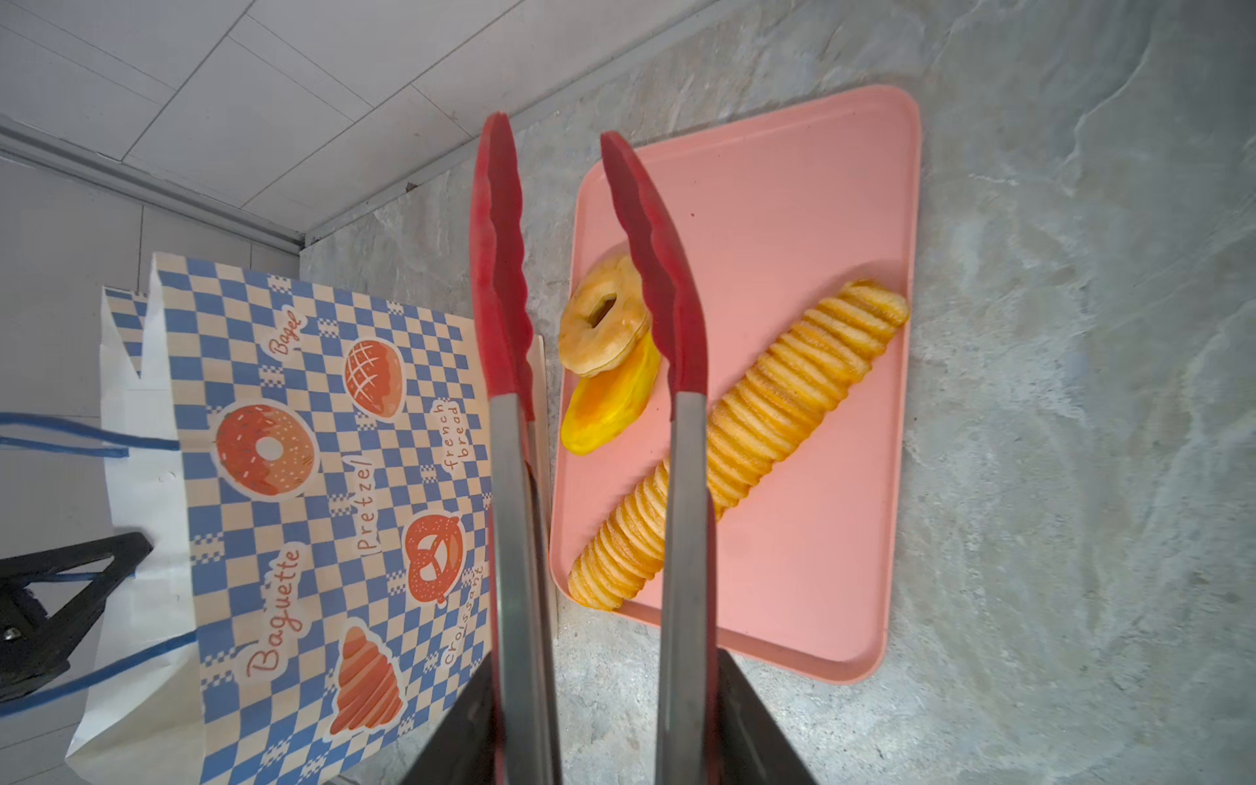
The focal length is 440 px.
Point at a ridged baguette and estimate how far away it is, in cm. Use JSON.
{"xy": [800, 377], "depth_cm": 29.4}
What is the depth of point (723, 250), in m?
0.354
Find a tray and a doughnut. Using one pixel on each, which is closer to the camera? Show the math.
Tray: pixel (791, 189), depth ≈ 33.0 cm
Doughnut: pixel (263, 439), depth ≈ 22.6 cm
Comparison: 22.6 < 33.0
Closer to the camera: doughnut
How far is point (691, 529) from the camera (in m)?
0.084
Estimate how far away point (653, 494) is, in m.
0.344
